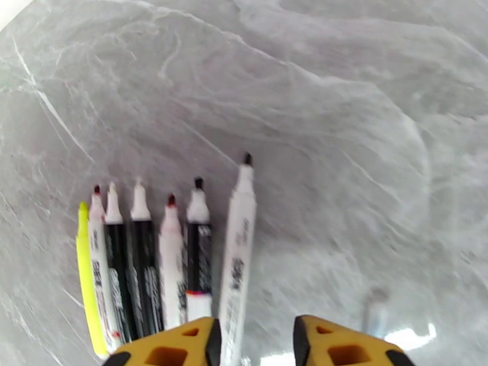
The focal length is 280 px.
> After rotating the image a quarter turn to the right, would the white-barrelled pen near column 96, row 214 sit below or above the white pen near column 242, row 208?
Above.
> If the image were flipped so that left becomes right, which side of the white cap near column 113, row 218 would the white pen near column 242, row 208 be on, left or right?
Left.
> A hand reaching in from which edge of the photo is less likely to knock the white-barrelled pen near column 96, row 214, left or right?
Right.
